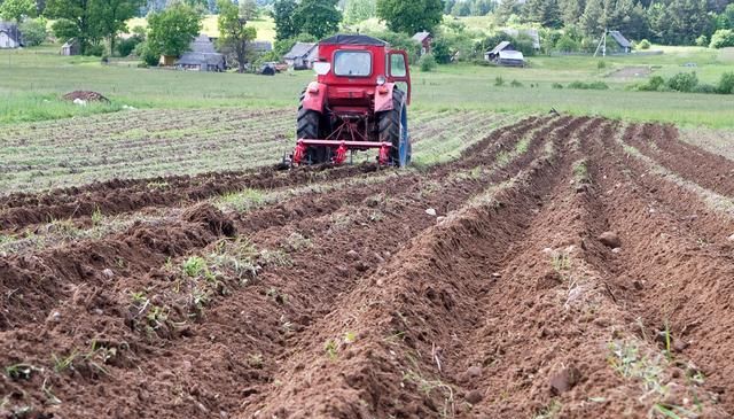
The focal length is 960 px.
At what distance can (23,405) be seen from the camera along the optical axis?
184 inches

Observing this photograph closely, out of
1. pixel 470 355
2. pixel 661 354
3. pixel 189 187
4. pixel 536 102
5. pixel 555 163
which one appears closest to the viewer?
pixel 661 354

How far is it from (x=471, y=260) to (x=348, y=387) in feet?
16.3

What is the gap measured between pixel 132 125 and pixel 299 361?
72.1ft

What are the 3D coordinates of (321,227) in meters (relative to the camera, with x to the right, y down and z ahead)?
(-0.50, 0.20, 10.50)

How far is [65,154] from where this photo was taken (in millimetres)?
18516

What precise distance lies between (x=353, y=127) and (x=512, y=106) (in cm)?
2784

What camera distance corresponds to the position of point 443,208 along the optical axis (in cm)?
1322

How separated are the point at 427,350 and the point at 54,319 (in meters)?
2.44

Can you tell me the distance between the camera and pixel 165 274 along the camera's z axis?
738 centimetres

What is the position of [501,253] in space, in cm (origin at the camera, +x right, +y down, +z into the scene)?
(148, 48, 1055)

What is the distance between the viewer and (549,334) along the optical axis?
663 cm

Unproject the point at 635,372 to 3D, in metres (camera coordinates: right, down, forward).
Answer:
(1.46, 0.89, 5.22)

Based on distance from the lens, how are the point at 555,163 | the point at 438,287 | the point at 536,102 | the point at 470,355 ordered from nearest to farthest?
the point at 470,355 → the point at 438,287 → the point at 555,163 → the point at 536,102

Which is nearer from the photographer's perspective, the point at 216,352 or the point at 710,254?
the point at 216,352

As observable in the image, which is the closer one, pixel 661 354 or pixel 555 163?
pixel 661 354

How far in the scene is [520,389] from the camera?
19.0 ft

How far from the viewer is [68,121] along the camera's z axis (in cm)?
2795

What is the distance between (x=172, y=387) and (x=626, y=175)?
44.7 feet

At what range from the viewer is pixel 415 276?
812 centimetres

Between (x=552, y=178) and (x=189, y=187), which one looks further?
(x=552, y=178)

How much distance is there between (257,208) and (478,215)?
270 cm

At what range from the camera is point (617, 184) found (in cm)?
1636
